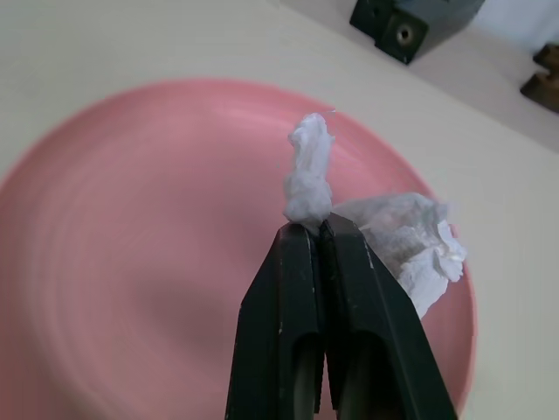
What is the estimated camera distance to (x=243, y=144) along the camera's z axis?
0.675 feet

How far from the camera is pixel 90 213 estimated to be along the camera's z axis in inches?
6.20

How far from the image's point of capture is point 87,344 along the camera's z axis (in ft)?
0.421

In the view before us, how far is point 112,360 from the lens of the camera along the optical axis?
127mm

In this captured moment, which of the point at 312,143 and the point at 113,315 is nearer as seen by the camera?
the point at 312,143

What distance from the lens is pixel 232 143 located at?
0.204 metres

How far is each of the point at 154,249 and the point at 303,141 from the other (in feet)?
0.297

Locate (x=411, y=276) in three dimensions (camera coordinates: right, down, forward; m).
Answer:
(0.036, 0.018, 0.091)

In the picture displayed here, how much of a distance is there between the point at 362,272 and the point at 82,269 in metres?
0.125

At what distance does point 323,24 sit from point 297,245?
346 millimetres

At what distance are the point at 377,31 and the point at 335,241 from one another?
13.81 inches

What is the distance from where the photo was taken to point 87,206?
159 mm

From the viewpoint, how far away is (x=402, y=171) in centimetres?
21.3

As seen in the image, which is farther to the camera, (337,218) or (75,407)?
(75,407)

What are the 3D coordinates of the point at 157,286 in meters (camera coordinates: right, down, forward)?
(-0.049, 0.033, 0.144)

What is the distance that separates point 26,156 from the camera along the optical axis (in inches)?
6.07

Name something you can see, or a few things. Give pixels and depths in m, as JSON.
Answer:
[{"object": "crumpled white tissue", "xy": [310, 175], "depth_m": 0.095}]

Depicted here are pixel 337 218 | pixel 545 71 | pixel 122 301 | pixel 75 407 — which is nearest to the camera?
pixel 337 218
